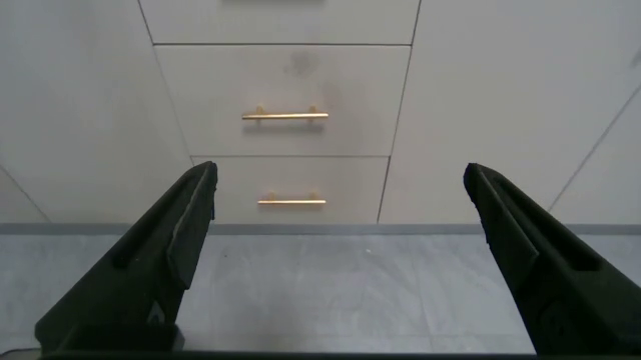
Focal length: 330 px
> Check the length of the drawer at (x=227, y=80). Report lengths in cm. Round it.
around 41 cm
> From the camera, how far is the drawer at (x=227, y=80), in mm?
Roughly 562 mm.
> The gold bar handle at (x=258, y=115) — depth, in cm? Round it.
About 60 cm from the camera.
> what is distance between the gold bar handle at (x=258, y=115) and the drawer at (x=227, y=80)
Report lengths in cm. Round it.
I'd say 8 cm.
